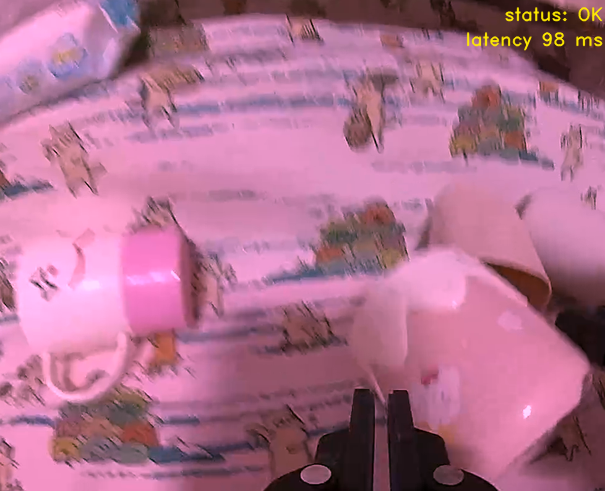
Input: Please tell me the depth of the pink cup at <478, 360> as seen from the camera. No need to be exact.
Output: 4 inches
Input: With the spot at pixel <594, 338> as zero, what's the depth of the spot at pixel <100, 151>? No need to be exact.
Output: 4 inches
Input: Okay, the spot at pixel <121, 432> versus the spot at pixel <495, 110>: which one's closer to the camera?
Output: The spot at pixel <121, 432>
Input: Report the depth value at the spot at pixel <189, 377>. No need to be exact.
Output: 8 inches
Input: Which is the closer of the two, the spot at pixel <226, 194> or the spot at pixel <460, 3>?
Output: The spot at pixel <226, 194>
